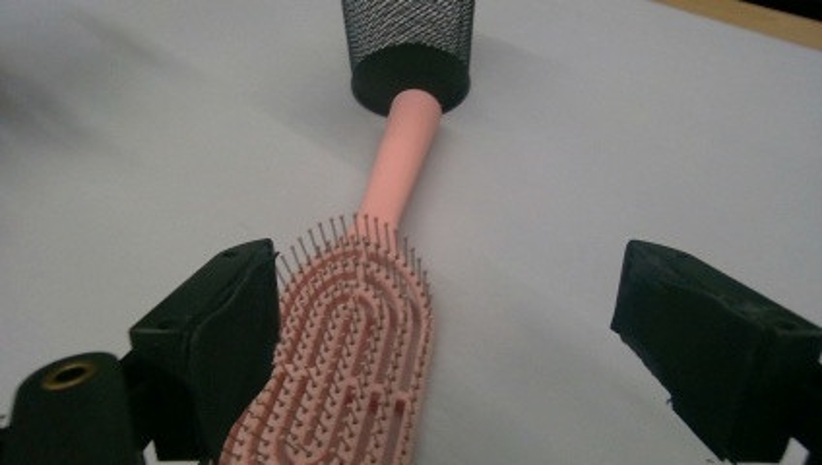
Input: Teleop here, how wide is the pink handle so I can set the jaws?
Output: 24 millimeters
Input: dist the hairbrush at pixel (332, 413) to the pink handle at pixel (415, 113)?
Output: 158 millimeters
